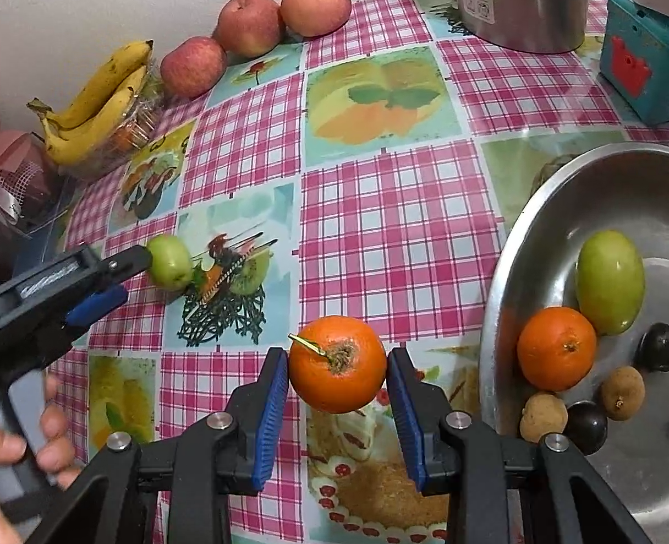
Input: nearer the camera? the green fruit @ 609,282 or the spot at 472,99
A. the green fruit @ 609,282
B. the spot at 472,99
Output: A. the green fruit @ 609,282
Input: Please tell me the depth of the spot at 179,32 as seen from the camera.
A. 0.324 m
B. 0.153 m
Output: A. 0.324 m
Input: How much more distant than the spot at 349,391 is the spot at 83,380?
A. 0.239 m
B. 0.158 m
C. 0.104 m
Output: B. 0.158 m
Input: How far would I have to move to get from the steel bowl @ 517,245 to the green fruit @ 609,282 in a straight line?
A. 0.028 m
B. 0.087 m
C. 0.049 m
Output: C. 0.049 m
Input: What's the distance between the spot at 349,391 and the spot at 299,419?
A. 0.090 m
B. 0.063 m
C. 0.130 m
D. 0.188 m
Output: A. 0.090 m
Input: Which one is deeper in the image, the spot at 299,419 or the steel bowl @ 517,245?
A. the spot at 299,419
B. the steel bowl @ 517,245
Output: A. the spot at 299,419
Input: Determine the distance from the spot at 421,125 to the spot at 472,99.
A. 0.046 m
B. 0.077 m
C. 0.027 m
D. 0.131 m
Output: A. 0.046 m
